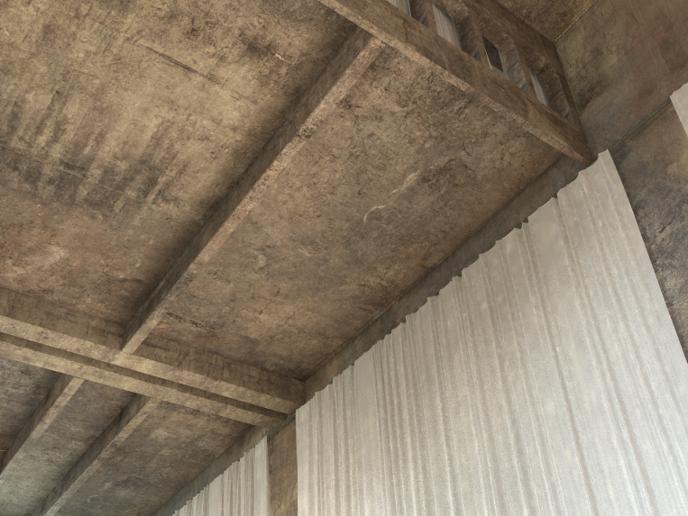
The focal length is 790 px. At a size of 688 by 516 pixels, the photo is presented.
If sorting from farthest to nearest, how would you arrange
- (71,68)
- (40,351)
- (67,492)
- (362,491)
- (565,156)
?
(67,492) > (40,351) > (362,491) > (565,156) > (71,68)

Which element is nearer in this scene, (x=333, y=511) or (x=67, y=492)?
(x=333, y=511)

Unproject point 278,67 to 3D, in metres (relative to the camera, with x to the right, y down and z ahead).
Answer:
(-0.80, -2.32, 10.04)

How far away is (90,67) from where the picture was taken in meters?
9.95

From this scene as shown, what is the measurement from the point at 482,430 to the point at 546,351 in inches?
54.2

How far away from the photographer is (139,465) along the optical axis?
17648 mm

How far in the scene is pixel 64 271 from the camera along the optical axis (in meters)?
12.7

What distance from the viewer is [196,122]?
34.8 feet

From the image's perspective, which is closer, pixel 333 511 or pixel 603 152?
pixel 603 152

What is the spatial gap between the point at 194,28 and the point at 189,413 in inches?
348

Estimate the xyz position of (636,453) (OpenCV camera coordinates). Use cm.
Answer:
(312, 208, 816)

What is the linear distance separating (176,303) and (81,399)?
3679 mm

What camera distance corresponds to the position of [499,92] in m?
10.1

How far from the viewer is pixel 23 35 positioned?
9.61 m

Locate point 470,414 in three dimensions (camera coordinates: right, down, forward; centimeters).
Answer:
(174, 216, 1069)

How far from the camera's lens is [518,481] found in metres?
9.48

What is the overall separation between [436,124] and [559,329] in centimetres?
320

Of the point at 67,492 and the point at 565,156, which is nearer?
the point at 565,156

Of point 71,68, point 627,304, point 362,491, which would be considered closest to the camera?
point 627,304

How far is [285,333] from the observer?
46.5ft

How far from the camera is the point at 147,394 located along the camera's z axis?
1447cm

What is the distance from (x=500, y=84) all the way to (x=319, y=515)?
24.3 feet

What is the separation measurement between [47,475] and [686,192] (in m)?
14.8
